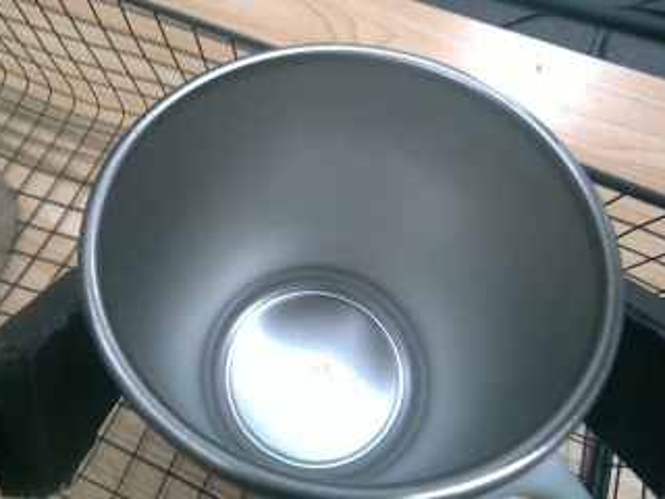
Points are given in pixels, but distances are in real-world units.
The distance of pixel (366, 398) from pixel (188, 462) is about 7.8 centimetres.
Measured from the camera, pixel (190, 356) is 9.8 centimetres away.
From the lens, pixel (562, 169) is about 8.3 centimetres away.
